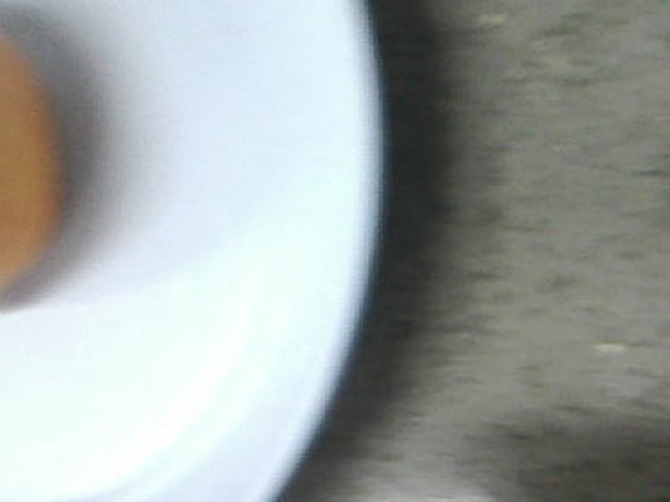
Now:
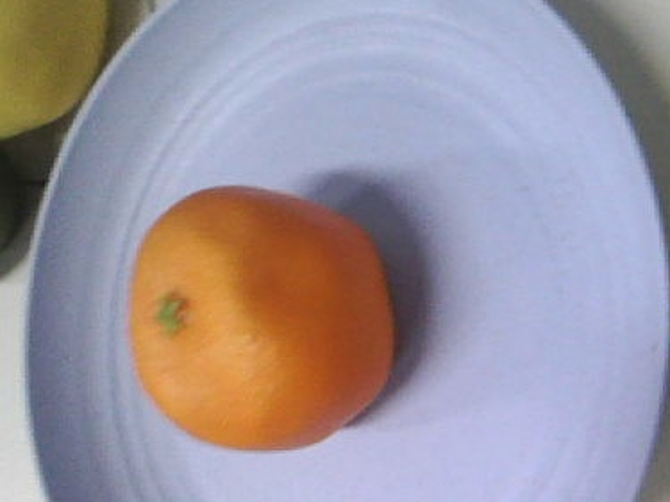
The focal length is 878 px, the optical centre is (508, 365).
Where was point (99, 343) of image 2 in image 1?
out of view
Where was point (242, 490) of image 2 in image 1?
out of view
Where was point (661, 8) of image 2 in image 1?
out of view
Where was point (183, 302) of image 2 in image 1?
out of view
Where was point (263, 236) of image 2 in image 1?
out of view
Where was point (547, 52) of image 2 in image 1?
out of view
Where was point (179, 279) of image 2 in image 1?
out of view
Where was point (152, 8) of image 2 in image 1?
out of view
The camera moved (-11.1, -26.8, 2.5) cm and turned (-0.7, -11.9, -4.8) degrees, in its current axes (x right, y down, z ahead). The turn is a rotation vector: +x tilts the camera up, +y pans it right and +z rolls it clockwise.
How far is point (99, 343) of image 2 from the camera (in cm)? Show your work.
In image 1: out of view, so can't triangulate
Depth ≈ 30.4 cm
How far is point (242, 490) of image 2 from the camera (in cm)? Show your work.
In image 1: out of view, so can't triangulate
Depth ≈ 29.2 cm
